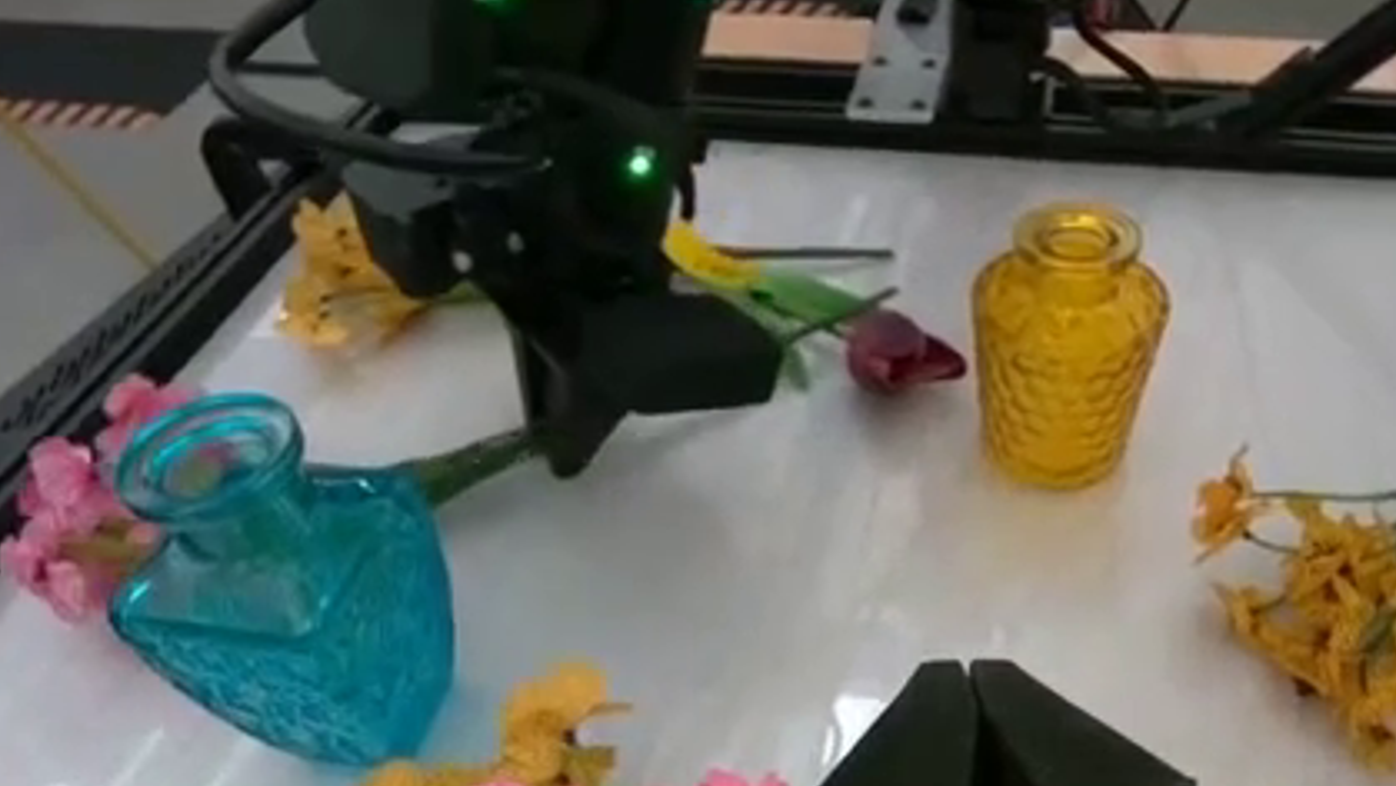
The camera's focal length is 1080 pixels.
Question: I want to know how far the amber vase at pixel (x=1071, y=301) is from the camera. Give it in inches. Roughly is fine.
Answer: 15

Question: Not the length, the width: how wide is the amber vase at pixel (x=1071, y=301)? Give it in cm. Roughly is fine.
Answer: 7

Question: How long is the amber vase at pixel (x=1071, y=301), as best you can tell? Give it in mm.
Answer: 109

